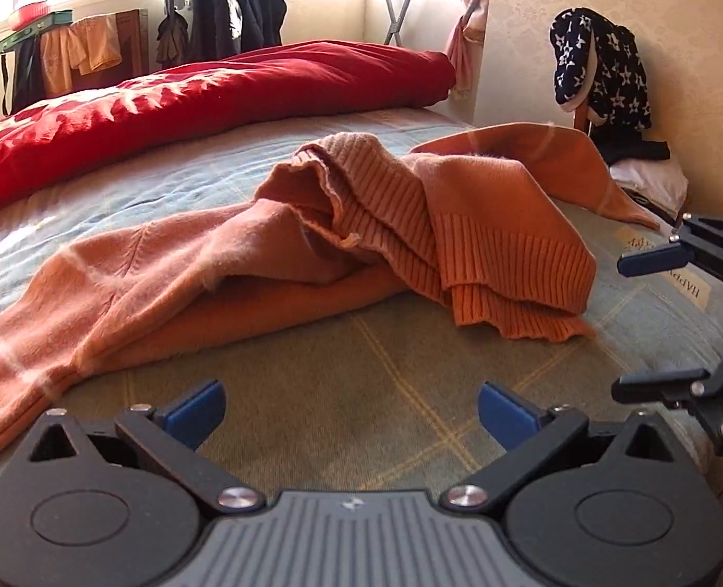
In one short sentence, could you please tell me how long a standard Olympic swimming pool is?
A standard Olympic swimming pool is 50 metres long.
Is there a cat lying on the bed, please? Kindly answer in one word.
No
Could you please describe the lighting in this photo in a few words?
Bright, warm light with shadows
Report the depth difference of the red duvet @ (175, 107) with respect to the orange knit sweater @ (357, 232). A rough figure will do.
297 mm
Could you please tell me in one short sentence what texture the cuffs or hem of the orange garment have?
They have a ribbed knit texture.
